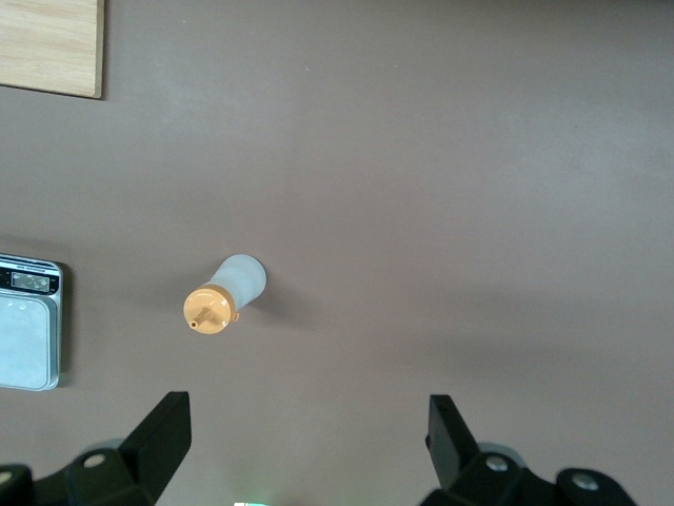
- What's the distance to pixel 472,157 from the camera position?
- 56.6 cm
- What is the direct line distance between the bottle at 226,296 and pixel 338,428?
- 32.9 cm
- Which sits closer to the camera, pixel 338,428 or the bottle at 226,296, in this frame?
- The bottle at 226,296
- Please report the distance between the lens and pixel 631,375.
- 62.2 cm
